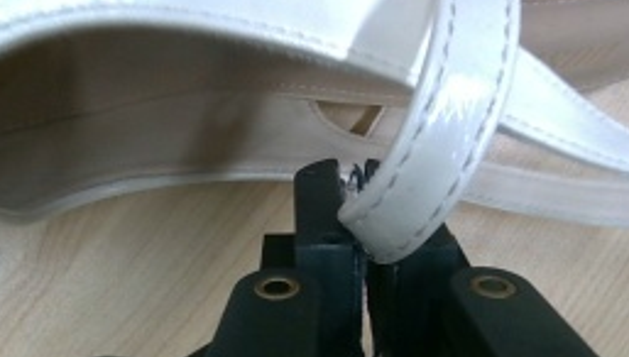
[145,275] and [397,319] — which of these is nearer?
[397,319]

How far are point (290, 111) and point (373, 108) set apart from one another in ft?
0.07

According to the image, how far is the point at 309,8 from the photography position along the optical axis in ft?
0.21

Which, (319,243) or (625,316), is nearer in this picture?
(319,243)

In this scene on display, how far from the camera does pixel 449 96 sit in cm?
6.5

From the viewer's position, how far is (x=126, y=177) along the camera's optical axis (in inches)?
4.89

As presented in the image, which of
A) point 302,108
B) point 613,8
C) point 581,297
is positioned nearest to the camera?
point 613,8

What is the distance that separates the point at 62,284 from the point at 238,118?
2.63 inches

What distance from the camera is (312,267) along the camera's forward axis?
8.5 centimetres

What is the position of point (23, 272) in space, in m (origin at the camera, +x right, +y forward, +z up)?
(-0.078, 0.140, -0.025)

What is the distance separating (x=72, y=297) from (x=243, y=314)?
0.294 ft

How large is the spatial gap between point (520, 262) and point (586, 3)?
76 millimetres

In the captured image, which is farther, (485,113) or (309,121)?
(309,121)

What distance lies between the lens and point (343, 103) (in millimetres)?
133

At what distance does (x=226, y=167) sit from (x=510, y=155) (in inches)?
2.90

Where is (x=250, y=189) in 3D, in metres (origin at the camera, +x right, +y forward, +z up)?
(-0.017, 0.143, -0.003)

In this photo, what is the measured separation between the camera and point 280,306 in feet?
0.24

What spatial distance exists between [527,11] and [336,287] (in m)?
0.06

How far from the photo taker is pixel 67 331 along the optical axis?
14.1 centimetres

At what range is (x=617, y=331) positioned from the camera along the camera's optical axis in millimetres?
154

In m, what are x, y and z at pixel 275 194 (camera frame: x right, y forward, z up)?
(-0.011, 0.143, -0.004)

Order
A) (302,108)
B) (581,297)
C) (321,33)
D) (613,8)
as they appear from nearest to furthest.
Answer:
(321,33) → (613,8) → (302,108) → (581,297)

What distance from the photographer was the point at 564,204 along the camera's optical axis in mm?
130
